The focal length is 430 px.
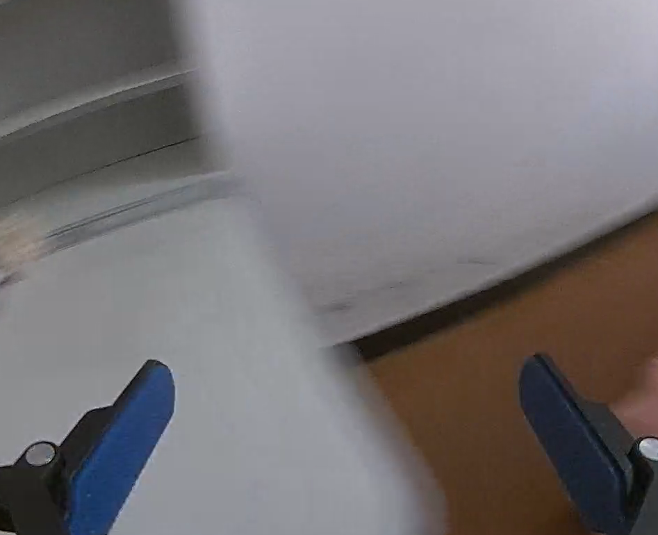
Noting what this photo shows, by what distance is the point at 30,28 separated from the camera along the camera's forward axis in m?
0.397

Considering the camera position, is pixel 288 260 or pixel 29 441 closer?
pixel 29 441

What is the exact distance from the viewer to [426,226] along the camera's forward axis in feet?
2.929

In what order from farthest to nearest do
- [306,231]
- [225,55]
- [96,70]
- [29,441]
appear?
[306,231] → [225,55] → [96,70] → [29,441]

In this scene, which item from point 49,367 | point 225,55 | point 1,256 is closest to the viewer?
point 49,367

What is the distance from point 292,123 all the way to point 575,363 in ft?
2.869

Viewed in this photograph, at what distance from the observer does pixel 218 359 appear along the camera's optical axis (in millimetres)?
257

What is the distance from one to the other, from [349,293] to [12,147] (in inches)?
27.59

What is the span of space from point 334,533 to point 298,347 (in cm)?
11.9

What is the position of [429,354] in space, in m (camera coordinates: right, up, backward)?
(0.249, -0.217, -1.031)

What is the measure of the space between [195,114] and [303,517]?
0.574 metres

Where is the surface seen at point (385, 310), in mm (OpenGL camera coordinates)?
(131, -99, -985)

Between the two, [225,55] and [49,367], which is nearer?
[49,367]

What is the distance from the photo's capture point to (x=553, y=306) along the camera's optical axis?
1.103 metres

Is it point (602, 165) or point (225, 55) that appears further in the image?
point (602, 165)

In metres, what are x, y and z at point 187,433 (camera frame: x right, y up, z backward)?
(-0.078, -0.092, -0.215)

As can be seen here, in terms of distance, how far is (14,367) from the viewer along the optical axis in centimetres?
25.9

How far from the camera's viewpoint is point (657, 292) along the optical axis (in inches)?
41.90

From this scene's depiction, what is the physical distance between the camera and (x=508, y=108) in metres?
0.796

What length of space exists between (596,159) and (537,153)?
10.86 inches

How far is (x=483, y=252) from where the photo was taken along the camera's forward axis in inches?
39.86

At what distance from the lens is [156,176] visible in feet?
1.612

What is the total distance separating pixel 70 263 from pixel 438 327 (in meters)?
0.914
